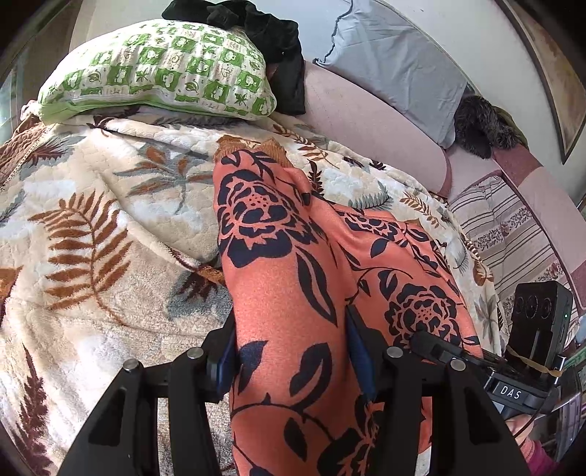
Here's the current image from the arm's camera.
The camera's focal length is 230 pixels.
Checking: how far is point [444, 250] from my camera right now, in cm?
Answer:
approximately 48.3 cm
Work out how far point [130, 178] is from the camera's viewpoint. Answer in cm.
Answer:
approximately 22.0 cm
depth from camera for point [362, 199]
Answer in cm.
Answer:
approximately 44.7 cm
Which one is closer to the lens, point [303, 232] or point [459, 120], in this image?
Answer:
point [303, 232]
